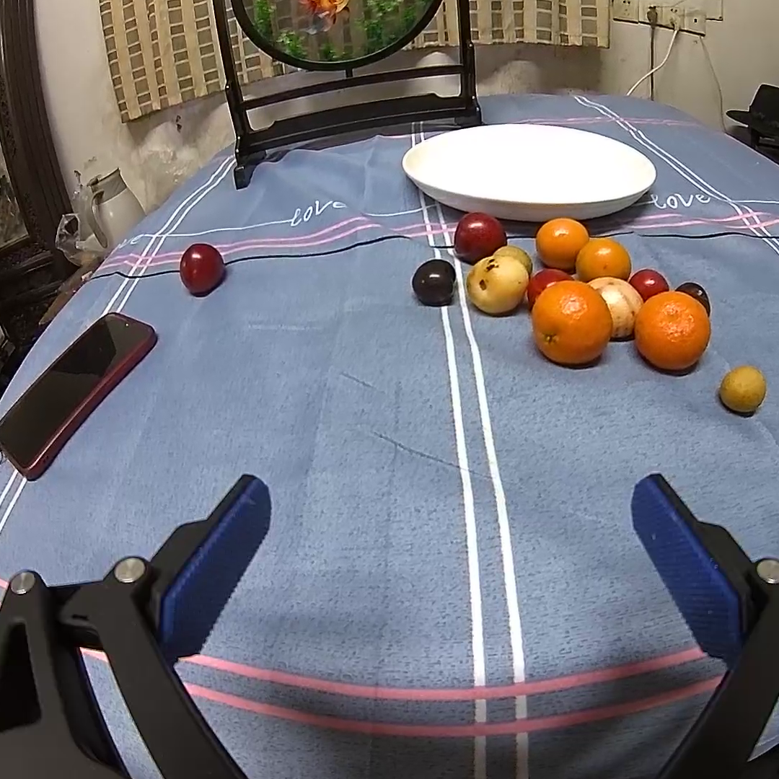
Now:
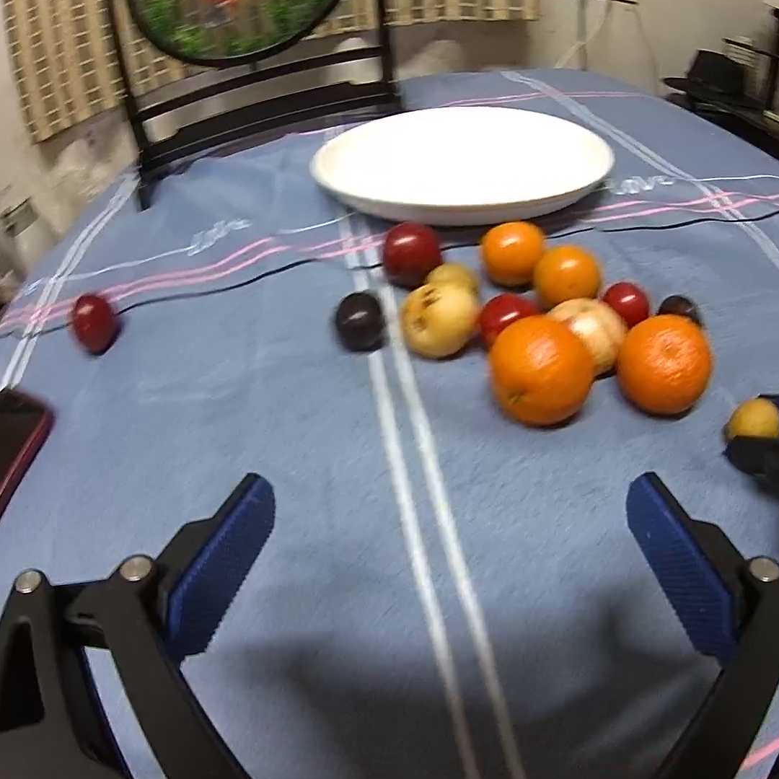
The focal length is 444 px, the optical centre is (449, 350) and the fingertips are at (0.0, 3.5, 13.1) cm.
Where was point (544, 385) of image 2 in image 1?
[570, 327]
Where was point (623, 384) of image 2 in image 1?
[638, 344]
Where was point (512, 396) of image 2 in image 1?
[546, 337]
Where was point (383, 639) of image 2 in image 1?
[426, 497]
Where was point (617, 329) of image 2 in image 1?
[636, 301]
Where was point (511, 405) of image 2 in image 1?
[546, 346]
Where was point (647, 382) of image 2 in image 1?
[653, 338]
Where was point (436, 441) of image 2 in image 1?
[485, 367]
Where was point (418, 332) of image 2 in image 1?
[480, 290]
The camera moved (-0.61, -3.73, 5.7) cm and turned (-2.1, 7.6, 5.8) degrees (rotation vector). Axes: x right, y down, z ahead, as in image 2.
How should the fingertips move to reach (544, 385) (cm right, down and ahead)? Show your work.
Match in image 1: (570, 327)
Lens distortion: small
With the camera's turn undone = (570, 327) rotated by (2.1, -7.6, -5.8) degrees = (505, 303)
Shift in y = 303 - 385 = -82 px
Pixels from centre = 303 - 350 = -47 px
Depth = (focal length * move down - pixels from centre * move ahead) / shift = (444 * (-3.73) - (-47) * 5.7) / (-82) = (-1656.12 - (-267.9)) / (-82) = -1388.22 / (-82) = 16.9 cm
Right of the camera = (x - centre x) * depth / focal length = (544 - 449) * 16.9 / 444 = 3.6 cm
Down from the camera = (y - centre y) * depth / focal length = (385 - 350) * 16.9 / 444 = 1.3 cm
Offset = (right, down, depth) - fingertips = (3.6, 1.3, 16.9) - (0.0, 3.5, 13.1) = (3.6, -2.2, 3.8) cm
Is that point where the fingertips would close? no
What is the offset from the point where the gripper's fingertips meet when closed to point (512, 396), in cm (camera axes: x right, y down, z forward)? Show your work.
Match in image 1: (546, 337)
Lens distortion: small
With the camera's turn undone = (546, 337) rotated by (2.1, -7.6, -5.8) degrees = (483, 314)
Shift in y = 314 - 396 = -82 px
Pixels from centre = 314 - 350 = -36 px
Depth = (focal length * move down - pixels from centre * move ahead) / shift = (444 * (-3.73) - (-36) * 5.7) / (-82) = (-1656.12 - (-205.2)) / (-82) = -1450.92 / (-82) = 17.7 cm
Right of the camera = (x - centre x) * depth / focal length = (512 - 449) * 17.7 / 444 = 2.5 cm
Down from the camera = (y - centre y) * depth / focal length = (396 - 350) * 17.7 / 444 = 1.8 cm
Offset = (right, down, depth) - fingertips = (2.5, 1.8, 17.7) - (0.0, 3.5, 13.1) = (2.5, -1.7, 4.6) cm
Is that point where the fingertips would close? no
